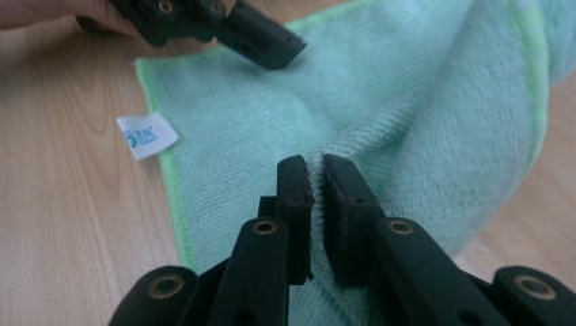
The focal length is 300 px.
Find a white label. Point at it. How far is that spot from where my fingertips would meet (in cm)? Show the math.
Where the fingertips would meet: pixel (310, 179), depth ≈ 11.2 cm
White label: pixel (147, 136), depth ≈ 15.5 cm
Forward = object depth - fingertip depth = 15.5 - 11.2 = 4.3 cm
Right of the fingertips ≈ -8.2 cm
Down from the fingertips ≈ -2.0 cm
Total distance = √(forward² + right² + down²) = √(4.3² + (-8.2)² + (-2.0)²) = 9.5 cm
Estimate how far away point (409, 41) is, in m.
0.158
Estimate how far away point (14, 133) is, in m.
0.182
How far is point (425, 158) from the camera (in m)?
0.093
